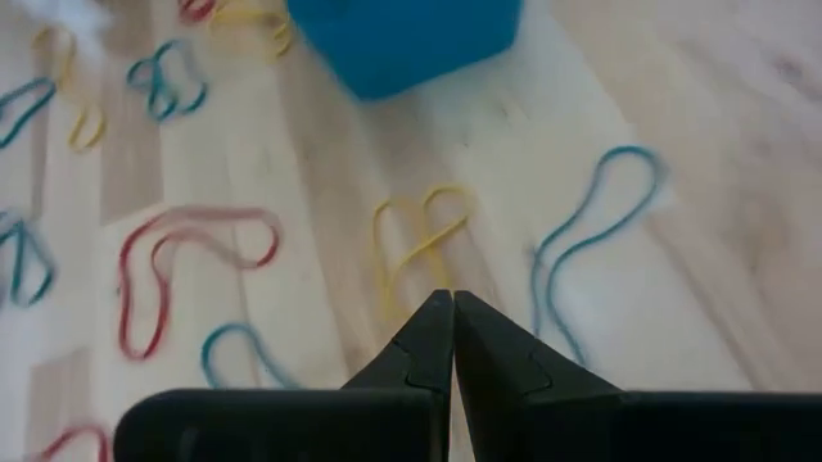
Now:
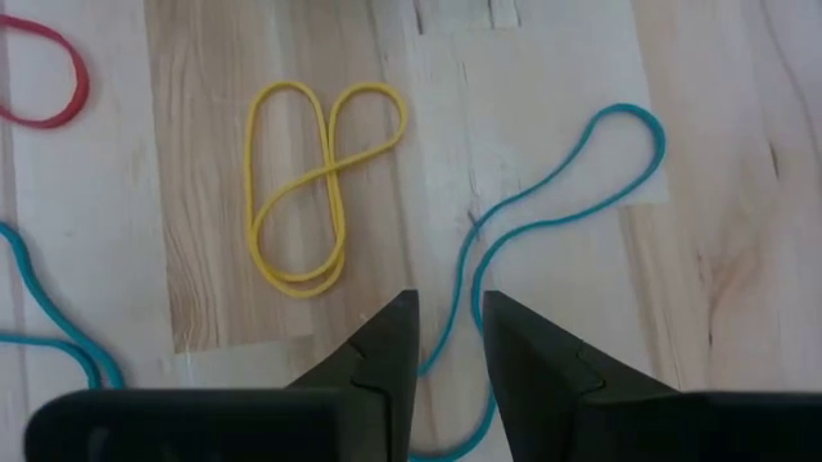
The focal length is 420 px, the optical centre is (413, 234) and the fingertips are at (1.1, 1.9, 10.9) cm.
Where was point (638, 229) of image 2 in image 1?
[663, 228]
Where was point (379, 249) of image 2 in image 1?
[472, 288]
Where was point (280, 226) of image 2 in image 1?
[402, 291]
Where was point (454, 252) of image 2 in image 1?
[525, 278]
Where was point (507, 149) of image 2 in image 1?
[543, 200]
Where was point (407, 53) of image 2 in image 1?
[460, 160]
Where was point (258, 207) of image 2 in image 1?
[387, 279]
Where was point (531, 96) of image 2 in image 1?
[549, 162]
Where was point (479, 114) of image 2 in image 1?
[517, 183]
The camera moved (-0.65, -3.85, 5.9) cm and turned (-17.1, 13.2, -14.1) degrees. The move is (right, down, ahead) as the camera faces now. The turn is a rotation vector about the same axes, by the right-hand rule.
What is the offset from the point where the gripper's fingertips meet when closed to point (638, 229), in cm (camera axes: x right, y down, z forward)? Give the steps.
Same point in image 1: (663, 228)
Lens distortion: small
Without the rotation = (663, 228) rotated by (17.1, -13.2, 14.1) degrees = (560, 153)
Parallax in x = 560 - 638 = -78 px
Pixels from centre = 560 - 413 = 147 px
Depth = (focal length · move right - pixels from centre · move ahead) / parallax = (420 · (-0.65) - 147 · 5.9) / (-78) = (-273 - 867.3) / (-78) = -1140.3 / (-78) = 14.6 cm
Right of the camera = (x - centre x) · depth / focal length = (638 - 413) · 14.6 / 420 = 7.8 cm
Down from the camera = (y - centre y) · depth / focal length = (229 - 234) · 14.6 / 420 = -0.2 cm
From the fingertips = (right, down, depth) - fingertips = (7.8, -0.2, 14.6) - (1.1, 1.9, 10.9) = (6.7, -2.1, 3.7) cm
Between the fingers? no
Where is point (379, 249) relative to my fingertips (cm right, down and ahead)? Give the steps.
Same point in image 1: (472, 288)
Lens distortion: small
Without the rotation = (472, 288) rotated by (17.1, -13.2, 14.1) degrees = (376, 163)
Parallax in y = 163 - 249 = -86 px
Pixels from centre = 163 - 234 = -71 px
Depth = (focal length · move down - pixels from centre · move ahead) / parallax = (420 · (-3.85) - (-71) · 5.9) / (-86) = (-1617 - (-418.9)) / (-86) = -1198.1 / (-86) = 13.9 cm
Right of the camera = (x - centre x) · depth / focal length = (379 - 413) · 13.9 / 420 = -1.1 cm
Down from the camera = (y - centre y) · depth / focal length = (249 - 234) · 13.9 / 420 = 0.5 cm
From the fingertips = (right, down, depth) - fingertips = (-1.1, 0.5, 13.9) - (1.1, 1.9, 10.9) = (-2.2, -1.4, 3.0) cm
Between the fingers? no
